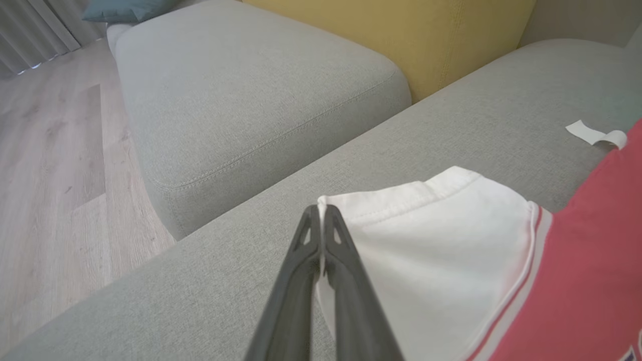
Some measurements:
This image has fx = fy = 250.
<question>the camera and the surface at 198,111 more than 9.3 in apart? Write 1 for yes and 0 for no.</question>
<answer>1</answer>
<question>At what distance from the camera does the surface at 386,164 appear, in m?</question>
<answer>0.285 m, roughly.</answer>
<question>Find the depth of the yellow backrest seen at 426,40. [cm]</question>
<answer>48.7 cm, roughly.</answer>
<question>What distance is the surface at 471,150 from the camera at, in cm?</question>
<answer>27.3 cm from the camera.</answer>
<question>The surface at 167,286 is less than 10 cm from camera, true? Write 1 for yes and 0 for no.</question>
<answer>0</answer>
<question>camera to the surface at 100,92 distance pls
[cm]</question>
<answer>Around 147.5 cm.</answer>
